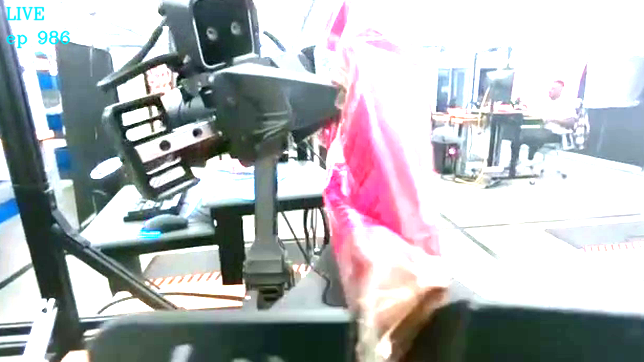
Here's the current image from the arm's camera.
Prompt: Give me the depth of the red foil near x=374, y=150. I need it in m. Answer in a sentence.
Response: In this image, the depth of the red foil near x=374, y=150 is roughly 0.08 m.

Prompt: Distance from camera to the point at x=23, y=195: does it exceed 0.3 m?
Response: Yes

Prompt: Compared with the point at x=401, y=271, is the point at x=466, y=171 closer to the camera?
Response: No

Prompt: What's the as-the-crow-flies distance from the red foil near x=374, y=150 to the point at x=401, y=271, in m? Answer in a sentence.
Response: The distance separating the red foil near x=374, y=150 and the point at x=401, y=271 is roughly 0.03 m.

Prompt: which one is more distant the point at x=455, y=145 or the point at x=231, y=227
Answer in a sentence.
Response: Seen from the camera, of the point at x=455, y=145 and the point at x=231, y=227 the further one is the point at x=455, y=145.

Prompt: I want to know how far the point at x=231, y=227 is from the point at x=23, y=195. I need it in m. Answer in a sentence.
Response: The 3D distance between the point at x=231, y=227 and the point at x=23, y=195 comes to 0.50 m.

